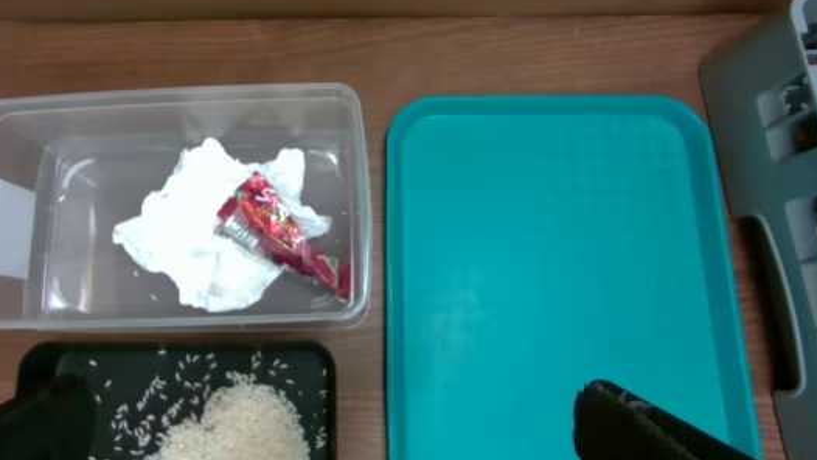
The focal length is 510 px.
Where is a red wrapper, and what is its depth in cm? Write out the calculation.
Pixel: (258, 223)
Edges: (233, 195), (324, 286)
Size in pixels = √((324 - 233)² + (286 - 195)²) = 129 px
Actual size ≈ 11.3 cm
Depth = focal length × actual size / size in pixels = 510 × 11.3 / 129 = 44.7 cm
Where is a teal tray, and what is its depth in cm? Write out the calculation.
Pixel: (561, 288)
Edges: (387, 299), (735, 295)
Size in pixels = √((735 - 387)² + (299 - 295)²) = 348 px
Actual size ≈ 30.4 cm
Depth = focal length × actual size / size in pixels = 510 × 30.4 / 348 = 44.6 cm
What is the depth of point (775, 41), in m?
0.416
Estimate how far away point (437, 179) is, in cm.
48.6
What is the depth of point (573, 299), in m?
0.456
